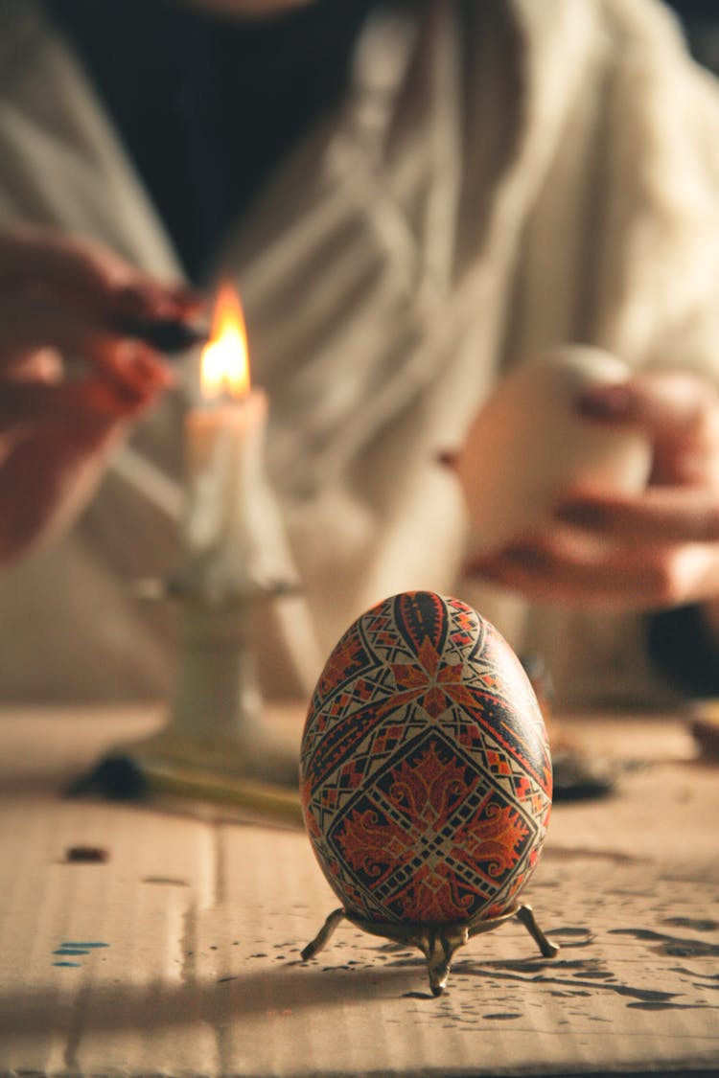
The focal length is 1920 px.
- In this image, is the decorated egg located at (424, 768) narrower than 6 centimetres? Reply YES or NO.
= YES.
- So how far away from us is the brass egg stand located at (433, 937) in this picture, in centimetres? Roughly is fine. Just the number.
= 34
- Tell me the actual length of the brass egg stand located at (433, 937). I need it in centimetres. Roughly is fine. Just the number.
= 4
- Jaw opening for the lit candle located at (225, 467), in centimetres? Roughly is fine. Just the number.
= 2
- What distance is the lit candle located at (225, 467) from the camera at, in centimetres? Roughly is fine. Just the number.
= 50
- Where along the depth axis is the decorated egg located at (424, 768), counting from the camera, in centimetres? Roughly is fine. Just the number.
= 34
